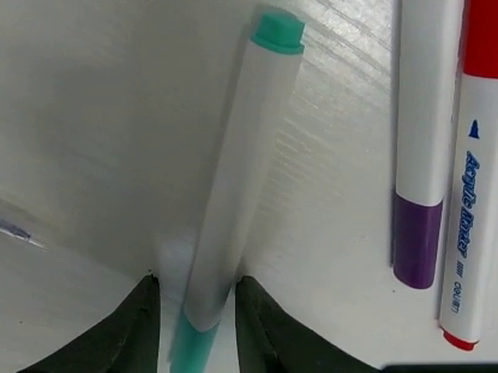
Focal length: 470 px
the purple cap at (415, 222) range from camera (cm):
13.0
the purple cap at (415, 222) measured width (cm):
1.2
